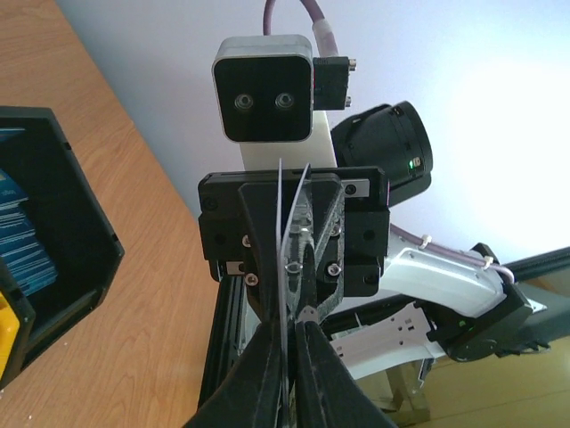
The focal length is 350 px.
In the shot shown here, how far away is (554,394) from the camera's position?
2.878 meters

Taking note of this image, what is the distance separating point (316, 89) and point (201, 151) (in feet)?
1.769

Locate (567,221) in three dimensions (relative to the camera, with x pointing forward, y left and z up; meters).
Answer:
(0.782, -0.649, -0.015)

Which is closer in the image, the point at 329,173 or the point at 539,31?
the point at 329,173

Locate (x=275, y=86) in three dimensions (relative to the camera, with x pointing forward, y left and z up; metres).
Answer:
(0.150, 0.003, 0.055)

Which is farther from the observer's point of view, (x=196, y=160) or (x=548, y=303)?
(x=548, y=303)

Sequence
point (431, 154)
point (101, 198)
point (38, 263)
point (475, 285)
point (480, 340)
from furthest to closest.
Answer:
point (101, 198) > point (480, 340) > point (475, 285) > point (38, 263) > point (431, 154)

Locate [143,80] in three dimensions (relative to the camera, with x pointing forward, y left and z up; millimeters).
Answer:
(592, 237, 230)

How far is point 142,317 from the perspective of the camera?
43.9 cm

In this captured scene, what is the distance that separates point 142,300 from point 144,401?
0.392 feet

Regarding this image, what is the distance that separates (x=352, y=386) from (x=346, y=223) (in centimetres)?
13.5

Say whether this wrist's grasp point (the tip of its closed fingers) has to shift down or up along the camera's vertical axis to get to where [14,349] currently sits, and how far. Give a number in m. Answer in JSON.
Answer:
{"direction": "down", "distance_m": 0.049}

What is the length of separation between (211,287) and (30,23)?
47.1 centimetres

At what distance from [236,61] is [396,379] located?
3802mm

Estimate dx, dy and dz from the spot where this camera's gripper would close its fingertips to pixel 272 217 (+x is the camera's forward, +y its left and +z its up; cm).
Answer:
(5.0, 0.6, 3.4)

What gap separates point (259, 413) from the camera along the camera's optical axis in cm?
5.5

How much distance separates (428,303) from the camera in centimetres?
46.2

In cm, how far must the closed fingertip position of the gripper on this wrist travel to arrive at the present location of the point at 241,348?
63.1

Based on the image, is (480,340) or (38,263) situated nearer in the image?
(38,263)

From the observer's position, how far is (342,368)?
0.066 meters

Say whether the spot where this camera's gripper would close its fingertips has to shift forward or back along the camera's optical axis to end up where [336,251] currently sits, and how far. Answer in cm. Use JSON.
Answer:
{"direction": "forward", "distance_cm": 7.0}

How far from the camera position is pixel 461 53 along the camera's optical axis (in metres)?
0.581

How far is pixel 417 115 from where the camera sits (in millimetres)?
239

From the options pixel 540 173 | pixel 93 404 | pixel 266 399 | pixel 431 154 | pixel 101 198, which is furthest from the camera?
pixel 540 173

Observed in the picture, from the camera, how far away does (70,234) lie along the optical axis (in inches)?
12.31

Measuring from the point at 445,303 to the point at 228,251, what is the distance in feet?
0.928

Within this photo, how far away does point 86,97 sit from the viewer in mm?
481
